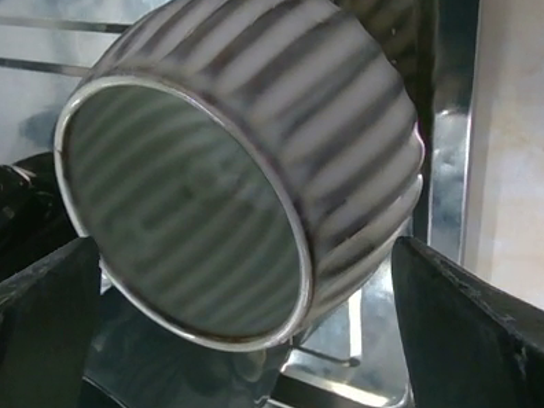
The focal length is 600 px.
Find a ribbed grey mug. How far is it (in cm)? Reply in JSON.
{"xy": [214, 242], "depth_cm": 21.3}
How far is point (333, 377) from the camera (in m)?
0.281
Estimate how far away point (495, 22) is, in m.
0.167
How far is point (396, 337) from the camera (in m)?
0.246
